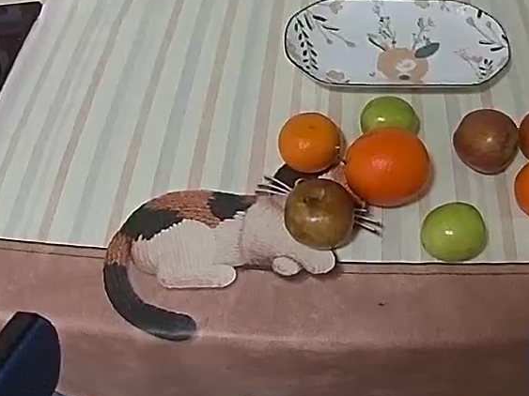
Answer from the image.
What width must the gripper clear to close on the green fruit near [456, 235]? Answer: 6.2 cm
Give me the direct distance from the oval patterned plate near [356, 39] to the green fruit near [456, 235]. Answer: 30.6 cm
